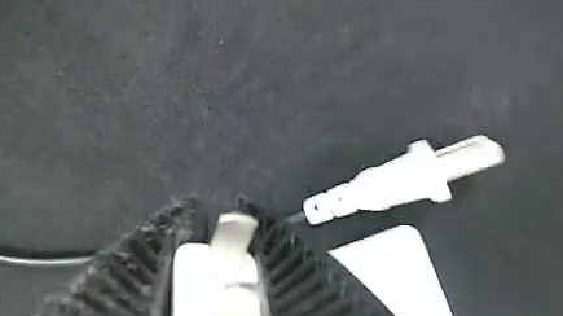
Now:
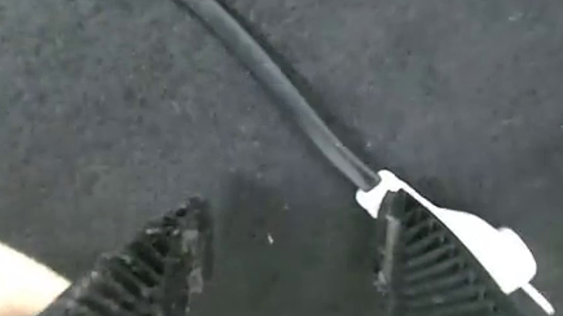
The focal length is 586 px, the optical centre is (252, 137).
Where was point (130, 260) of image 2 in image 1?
on the gripper
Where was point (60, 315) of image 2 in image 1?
on the gripper
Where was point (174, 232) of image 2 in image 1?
on the gripper
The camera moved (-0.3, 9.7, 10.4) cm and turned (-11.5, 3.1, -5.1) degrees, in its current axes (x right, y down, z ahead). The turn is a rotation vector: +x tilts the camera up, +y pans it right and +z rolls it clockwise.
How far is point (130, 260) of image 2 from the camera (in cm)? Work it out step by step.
Same point in image 1: it moves with the camera, so can't triangulate
Depth ≈ 10.7 cm
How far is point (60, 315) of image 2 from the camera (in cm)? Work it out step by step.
Same point in image 1: it moves with the camera, so can't triangulate
Depth ≈ 9.4 cm
